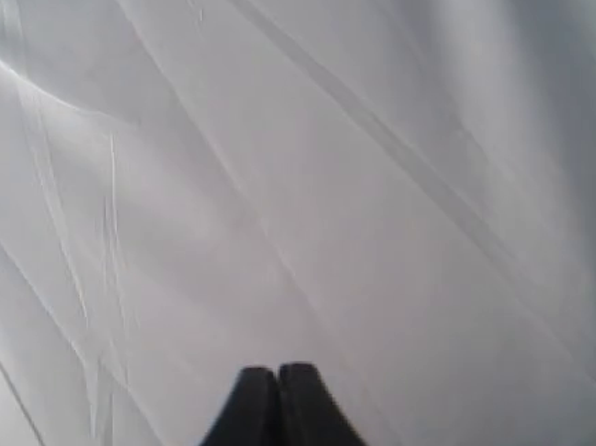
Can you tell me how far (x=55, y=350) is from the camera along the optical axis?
0.799 metres

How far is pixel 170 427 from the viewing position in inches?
31.15

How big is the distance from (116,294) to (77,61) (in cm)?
27.8

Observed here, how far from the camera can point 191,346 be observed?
787 mm

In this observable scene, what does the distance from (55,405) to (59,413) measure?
1.1 centimetres

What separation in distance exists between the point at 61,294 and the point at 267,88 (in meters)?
0.343

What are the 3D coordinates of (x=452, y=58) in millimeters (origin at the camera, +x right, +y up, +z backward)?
(167, 179, -748)

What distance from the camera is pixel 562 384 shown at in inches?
29.98

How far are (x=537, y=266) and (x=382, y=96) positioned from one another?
253 millimetres

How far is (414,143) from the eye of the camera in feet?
2.483

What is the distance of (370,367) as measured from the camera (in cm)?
77.3

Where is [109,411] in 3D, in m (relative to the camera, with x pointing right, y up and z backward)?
(-0.224, -0.224, -0.796)

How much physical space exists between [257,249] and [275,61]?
0.214 metres

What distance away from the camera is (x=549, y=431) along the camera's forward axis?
76.5 centimetres

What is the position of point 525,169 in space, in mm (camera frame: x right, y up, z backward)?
(246, 58, -748)

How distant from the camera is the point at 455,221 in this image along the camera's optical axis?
0.758 m

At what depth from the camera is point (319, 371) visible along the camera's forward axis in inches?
30.62

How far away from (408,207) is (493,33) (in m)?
0.206
